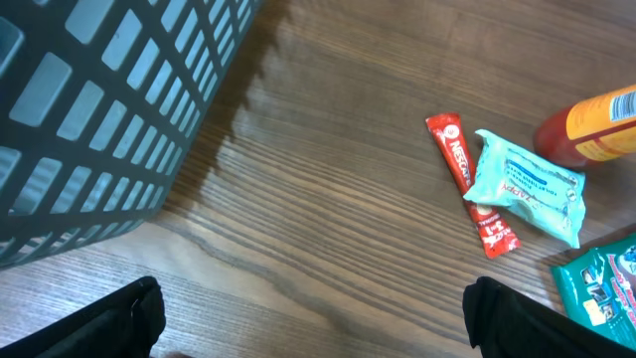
### Is the green pouch leftward or rightward of the gripper?
right

### how much further forward from fingertips to the red-yellow bottle
(Unit: millimetres) Digits only.
203

### Distance from the jaw tips to the green pouch along the approach axis? (Unit: millimetres) Digits only.
167

### Should the end effector go left or right so it's aligned with the red-yellow bottle?
right

